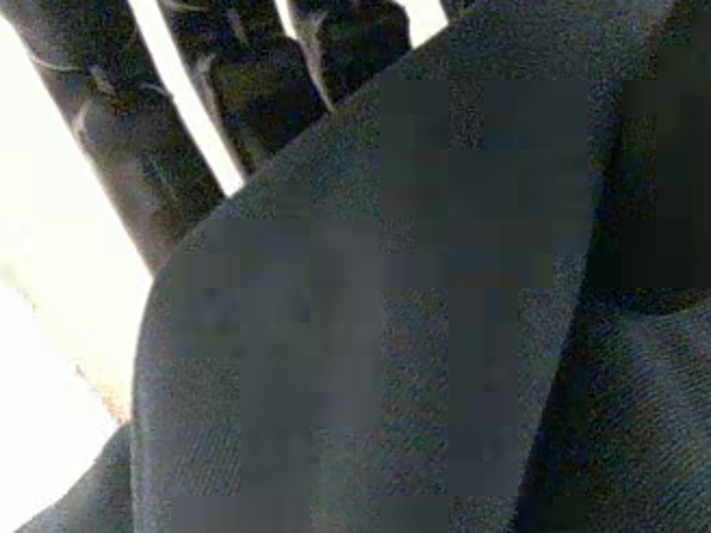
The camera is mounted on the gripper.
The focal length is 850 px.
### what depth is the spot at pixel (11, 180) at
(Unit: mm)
Around 507 millimeters.

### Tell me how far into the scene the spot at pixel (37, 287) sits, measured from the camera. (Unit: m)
Around 0.499 meters.

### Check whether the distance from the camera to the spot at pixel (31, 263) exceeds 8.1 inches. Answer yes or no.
Yes.

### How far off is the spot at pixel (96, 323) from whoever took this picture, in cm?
Around 49.4 centimeters.

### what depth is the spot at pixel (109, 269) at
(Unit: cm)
Around 49.9 centimeters.

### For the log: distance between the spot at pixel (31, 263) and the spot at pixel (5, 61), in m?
Around 0.114 meters.

